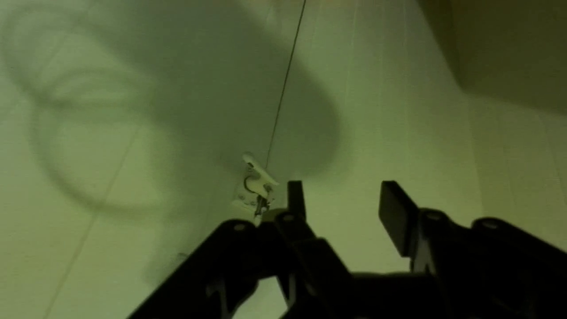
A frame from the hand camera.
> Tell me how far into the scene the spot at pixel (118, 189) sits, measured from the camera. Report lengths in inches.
10.4in
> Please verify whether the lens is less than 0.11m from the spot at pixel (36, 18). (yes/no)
no
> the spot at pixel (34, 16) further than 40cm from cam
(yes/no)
no
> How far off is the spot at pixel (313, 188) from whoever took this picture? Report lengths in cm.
38.8cm
